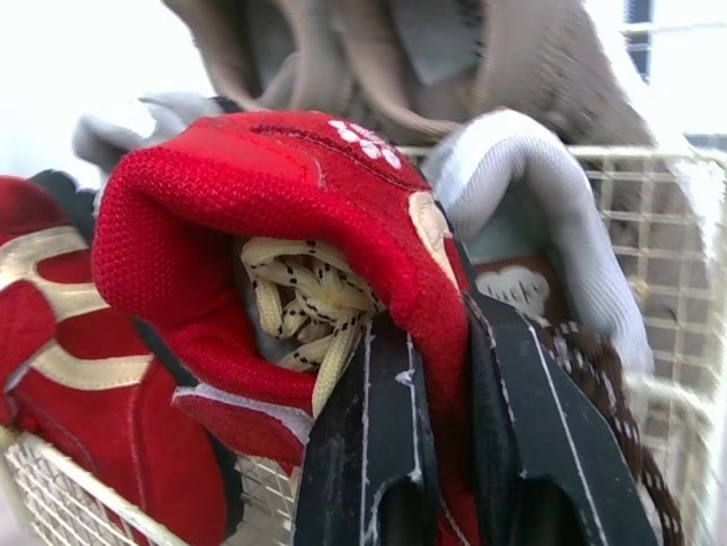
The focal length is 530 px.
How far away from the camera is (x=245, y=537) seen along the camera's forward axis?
0.771 ft

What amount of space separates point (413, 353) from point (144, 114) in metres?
0.185

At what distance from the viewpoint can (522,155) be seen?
141 millimetres

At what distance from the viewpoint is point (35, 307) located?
0.182 m

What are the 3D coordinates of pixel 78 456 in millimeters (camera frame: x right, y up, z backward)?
(-97, -63, -186)

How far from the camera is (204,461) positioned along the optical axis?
206mm

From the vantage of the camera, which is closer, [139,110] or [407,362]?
[407,362]

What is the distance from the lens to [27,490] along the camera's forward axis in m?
0.219

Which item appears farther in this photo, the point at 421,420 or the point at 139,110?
the point at 139,110

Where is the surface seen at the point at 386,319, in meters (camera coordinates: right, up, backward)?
(0.003, -0.007, -0.080)

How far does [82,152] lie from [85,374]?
0.293ft

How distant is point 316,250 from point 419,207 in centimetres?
2.1

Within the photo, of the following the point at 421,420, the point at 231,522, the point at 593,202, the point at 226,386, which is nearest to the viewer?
the point at 421,420

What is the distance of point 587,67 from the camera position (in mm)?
167

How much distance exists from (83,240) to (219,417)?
5.31 inches

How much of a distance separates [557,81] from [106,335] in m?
0.182

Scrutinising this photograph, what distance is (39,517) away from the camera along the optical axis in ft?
0.735

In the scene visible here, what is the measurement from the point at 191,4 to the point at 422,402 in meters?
0.229

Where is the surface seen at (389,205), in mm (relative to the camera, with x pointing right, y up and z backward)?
(4, 11, -88)

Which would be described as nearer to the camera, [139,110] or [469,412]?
[469,412]

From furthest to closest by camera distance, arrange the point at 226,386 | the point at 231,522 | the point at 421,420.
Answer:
the point at 231,522
the point at 226,386
the point at 421,420

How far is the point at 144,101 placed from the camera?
0.216 metres

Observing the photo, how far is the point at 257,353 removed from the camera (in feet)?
0.349
